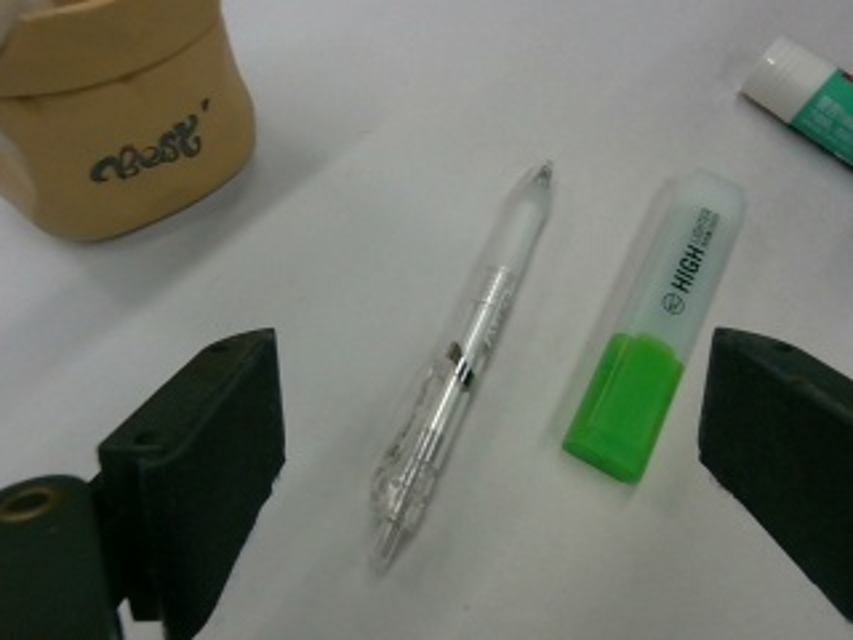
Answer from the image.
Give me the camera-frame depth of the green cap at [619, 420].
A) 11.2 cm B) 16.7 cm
B
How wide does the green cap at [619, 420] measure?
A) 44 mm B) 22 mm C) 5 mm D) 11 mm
B
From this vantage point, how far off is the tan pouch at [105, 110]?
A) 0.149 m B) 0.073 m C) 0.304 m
A
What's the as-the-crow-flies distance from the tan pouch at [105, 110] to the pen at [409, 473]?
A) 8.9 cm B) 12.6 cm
B
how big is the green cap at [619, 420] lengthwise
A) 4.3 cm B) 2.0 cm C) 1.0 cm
A
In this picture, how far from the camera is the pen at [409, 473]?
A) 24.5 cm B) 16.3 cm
B
